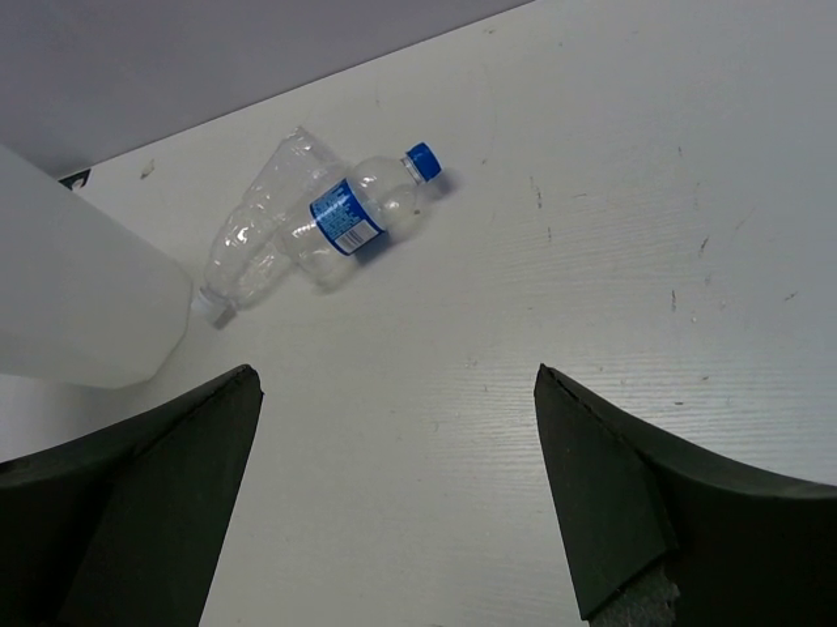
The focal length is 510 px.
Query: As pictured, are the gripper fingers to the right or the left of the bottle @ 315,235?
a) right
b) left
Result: a)
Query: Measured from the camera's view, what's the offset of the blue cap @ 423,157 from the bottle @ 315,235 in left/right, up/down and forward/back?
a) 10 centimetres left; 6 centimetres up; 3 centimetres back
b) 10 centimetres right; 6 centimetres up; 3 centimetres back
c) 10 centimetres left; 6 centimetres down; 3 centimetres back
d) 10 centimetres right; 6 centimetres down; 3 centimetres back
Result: b)
